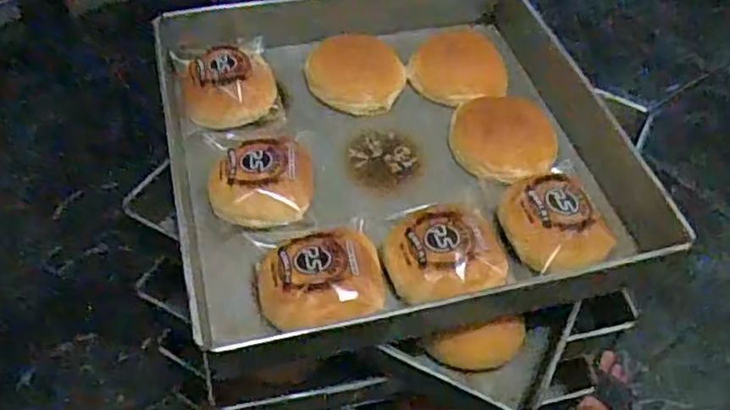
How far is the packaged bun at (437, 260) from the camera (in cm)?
56.0
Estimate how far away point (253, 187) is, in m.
0.57
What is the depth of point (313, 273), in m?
0.51
